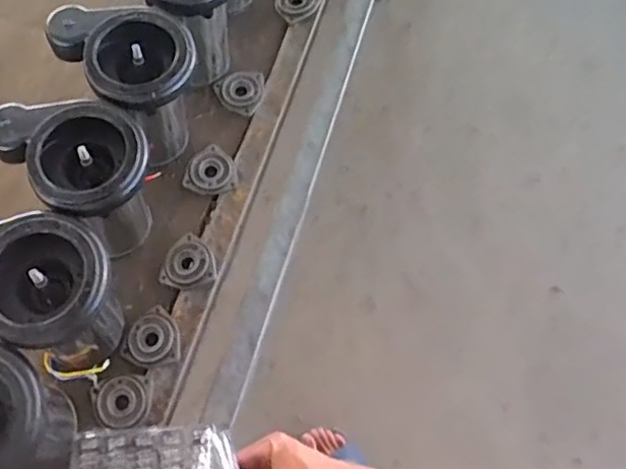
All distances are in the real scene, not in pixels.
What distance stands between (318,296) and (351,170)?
366 millimetres

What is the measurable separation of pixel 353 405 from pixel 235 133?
979 mm

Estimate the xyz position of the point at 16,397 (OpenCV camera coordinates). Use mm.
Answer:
(-240, 133, 473)

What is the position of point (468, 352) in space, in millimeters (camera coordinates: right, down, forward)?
(385, 296, 1680)

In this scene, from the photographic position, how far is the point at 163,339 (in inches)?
26.88

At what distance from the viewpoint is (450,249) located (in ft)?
5.637

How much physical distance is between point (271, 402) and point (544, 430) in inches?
26.74

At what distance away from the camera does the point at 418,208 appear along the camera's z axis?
173.0 centimetres

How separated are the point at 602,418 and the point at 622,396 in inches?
3.01

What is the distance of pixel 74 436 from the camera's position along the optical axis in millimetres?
627

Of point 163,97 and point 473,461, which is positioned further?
point 473,461

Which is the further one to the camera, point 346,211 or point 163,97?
point 346,211

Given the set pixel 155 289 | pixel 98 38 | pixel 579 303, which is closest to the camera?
pixel 98 38

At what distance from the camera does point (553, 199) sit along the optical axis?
1817 millimetres

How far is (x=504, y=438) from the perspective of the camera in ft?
5.438

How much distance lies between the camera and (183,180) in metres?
0.761

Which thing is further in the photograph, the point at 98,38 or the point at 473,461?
the point at 473,461

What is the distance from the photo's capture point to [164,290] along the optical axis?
0.727 meters

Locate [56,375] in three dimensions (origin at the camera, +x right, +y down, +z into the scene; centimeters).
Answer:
(-28.6, 15.7, 65.5)

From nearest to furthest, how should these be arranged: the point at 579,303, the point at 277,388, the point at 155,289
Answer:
the point at 155,289
the point at 277,388
the point at 579,303

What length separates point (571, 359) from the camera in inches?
67.67

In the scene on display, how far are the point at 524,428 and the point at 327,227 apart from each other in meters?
0.684

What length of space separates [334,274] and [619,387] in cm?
75.8
